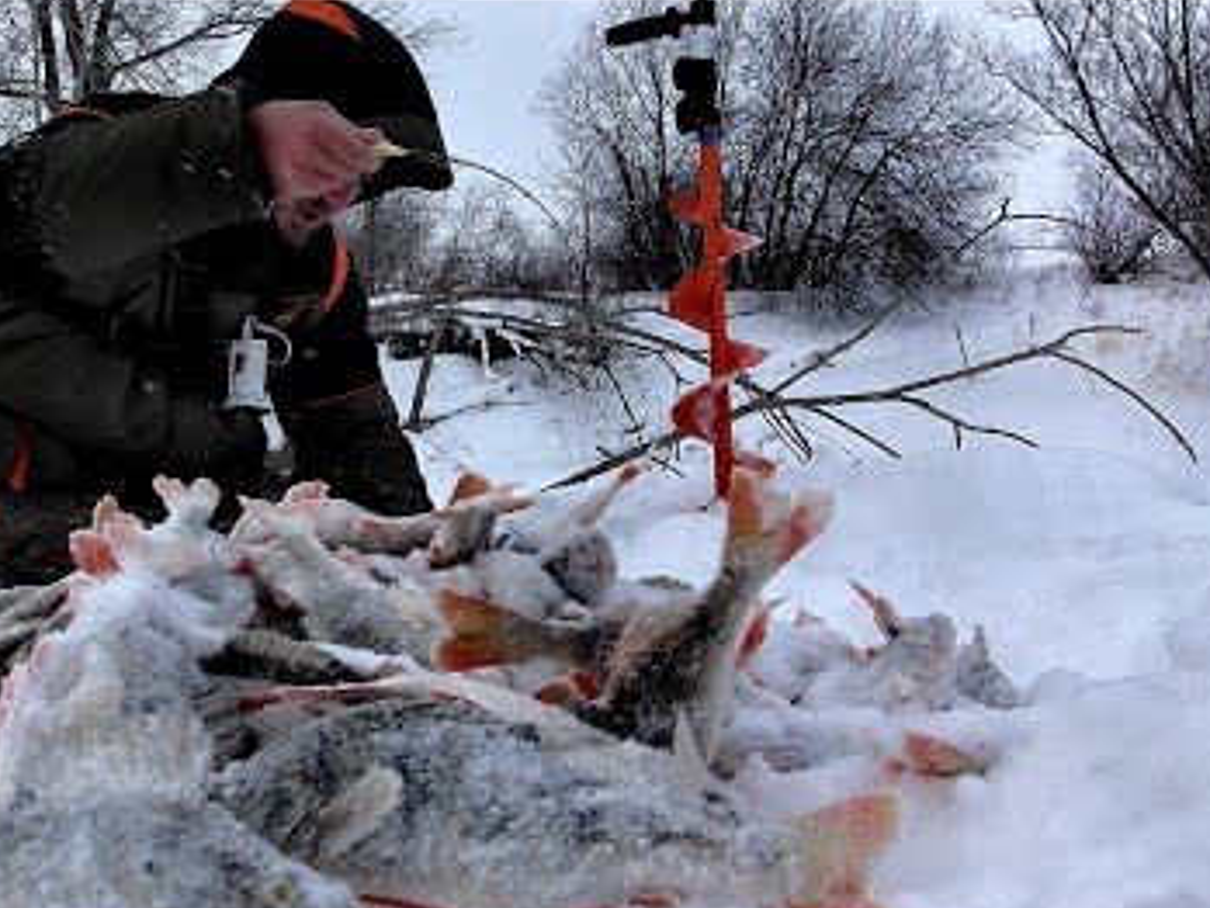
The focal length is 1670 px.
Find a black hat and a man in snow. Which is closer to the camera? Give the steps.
Black hat: pixel (348, 84), depth ≈ 217.0 cm
Man in snow: pixel (157, 310), depth ≈ 246.8 cm
Comparison: 217.0 < 246.8
Closer: black hat
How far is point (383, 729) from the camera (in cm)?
130.5
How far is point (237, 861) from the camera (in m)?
1.175
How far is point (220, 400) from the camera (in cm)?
258.1
